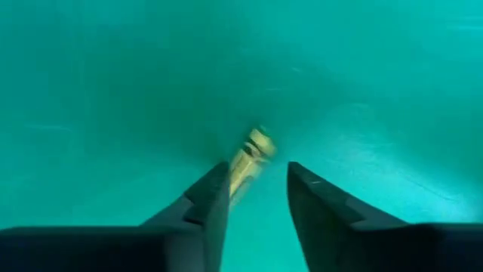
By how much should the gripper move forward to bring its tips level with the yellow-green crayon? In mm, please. 11 millimeters
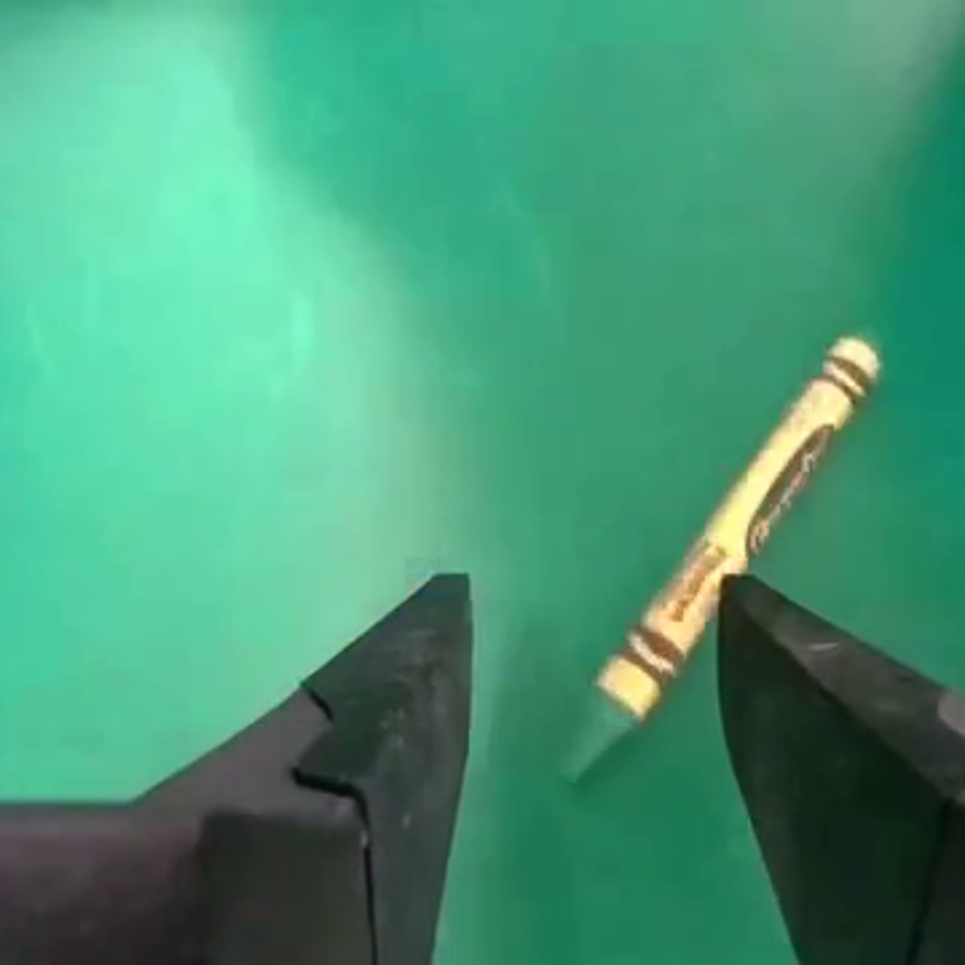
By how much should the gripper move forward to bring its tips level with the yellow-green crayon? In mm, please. 40 millimeters
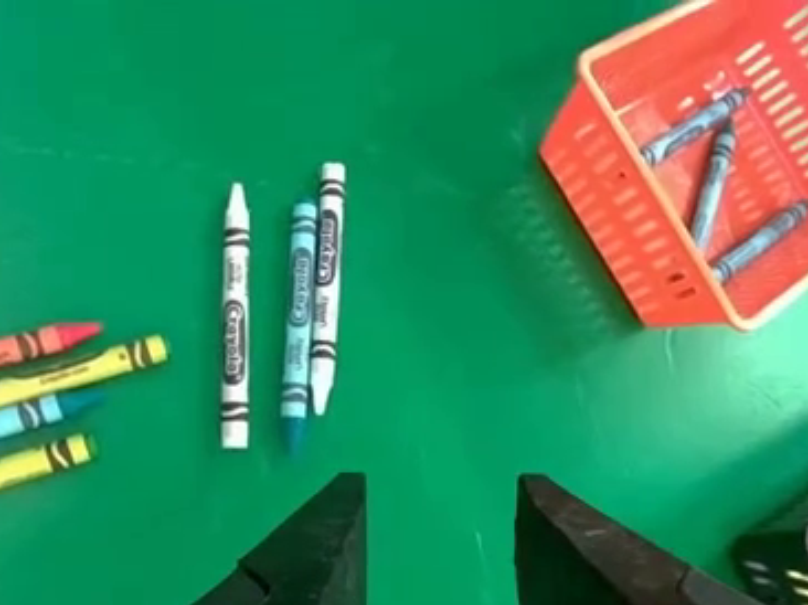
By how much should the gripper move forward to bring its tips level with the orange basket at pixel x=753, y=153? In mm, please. 262 millimeters
